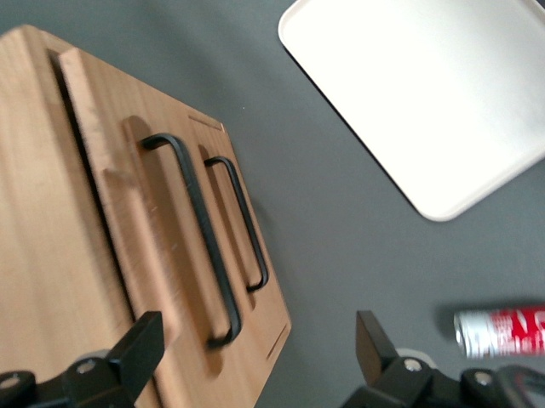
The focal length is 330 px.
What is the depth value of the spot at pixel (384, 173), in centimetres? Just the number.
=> 46.4
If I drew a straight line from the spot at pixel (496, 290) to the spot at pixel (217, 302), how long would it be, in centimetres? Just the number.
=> 38.2
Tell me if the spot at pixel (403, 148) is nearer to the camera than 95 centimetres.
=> yes
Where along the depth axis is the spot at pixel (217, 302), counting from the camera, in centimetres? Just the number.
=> 28.0
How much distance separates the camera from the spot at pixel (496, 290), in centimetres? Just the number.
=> 43.7
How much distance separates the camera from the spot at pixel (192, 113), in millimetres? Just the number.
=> 383
